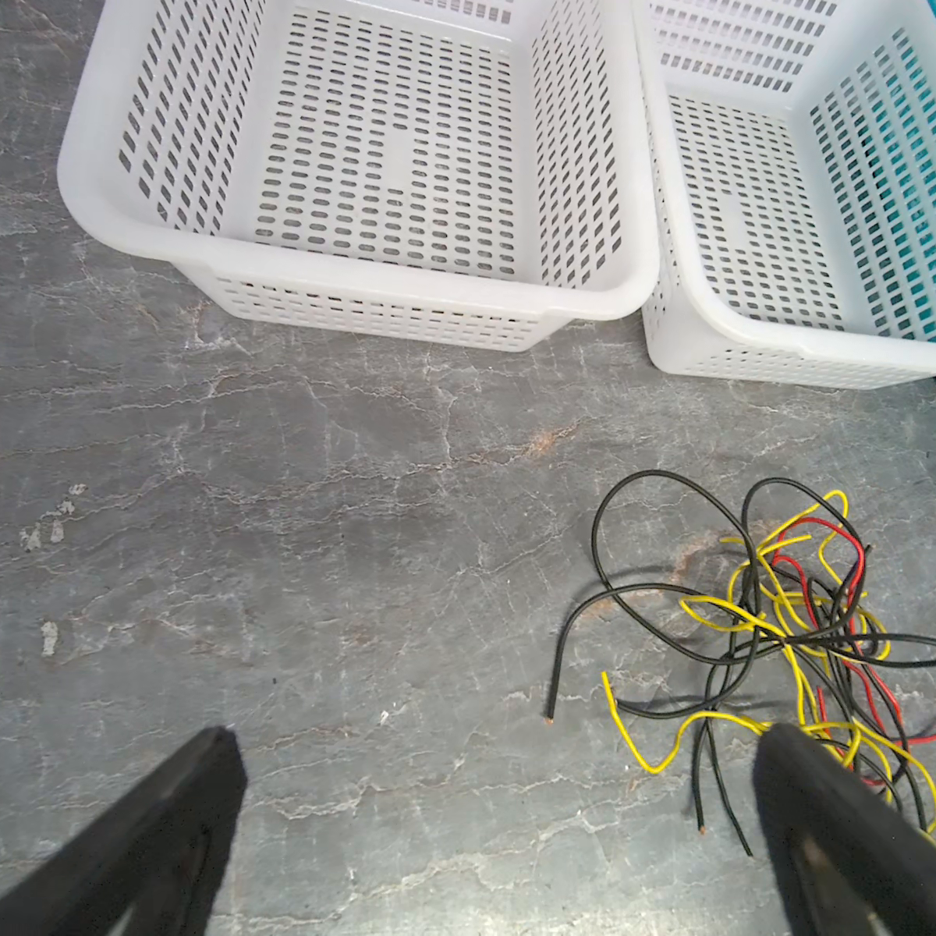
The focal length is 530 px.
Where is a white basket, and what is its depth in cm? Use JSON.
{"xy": [382, 167], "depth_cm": 36.9}
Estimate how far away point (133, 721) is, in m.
0.246
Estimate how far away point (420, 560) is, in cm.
29.7
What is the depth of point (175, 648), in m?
0.258
